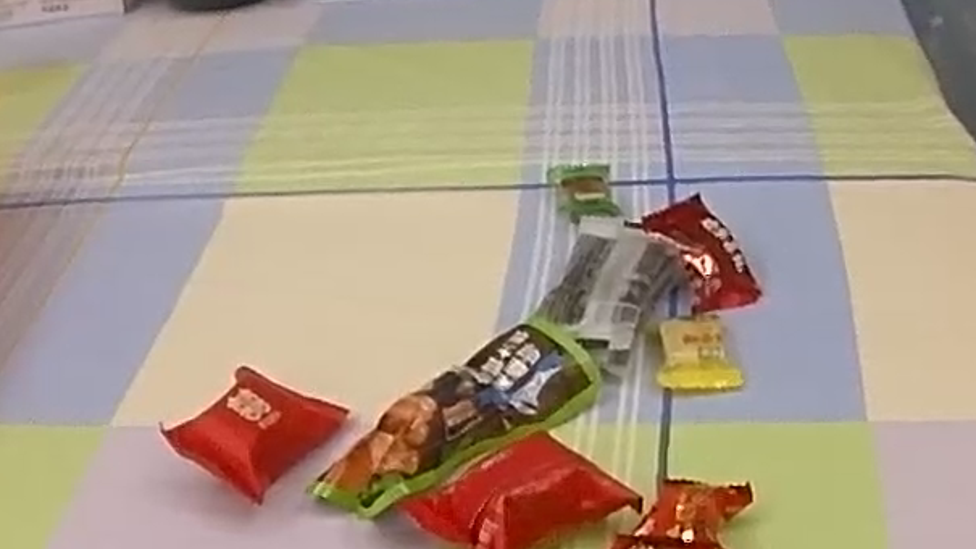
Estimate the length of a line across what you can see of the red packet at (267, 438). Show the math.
True size ~ 3.6 cm
Edges: (226, 391), (293, 467)
Size in the image = sqrt((293 - 226)**2 + (467 - 391)**2) = 101 px
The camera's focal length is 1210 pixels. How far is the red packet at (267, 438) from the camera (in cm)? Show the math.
Depth = focal length * true size / size in the image = 1210 * 3.6 / 101 = 43.1 cm
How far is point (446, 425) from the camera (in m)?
0.418
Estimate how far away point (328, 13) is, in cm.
75.8
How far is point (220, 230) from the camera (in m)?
0.564
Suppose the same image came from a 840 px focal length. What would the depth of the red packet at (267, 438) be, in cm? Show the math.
Depth = focal length * true size / size in the image = 840 * 3.6 / 101 = 29.9 cm
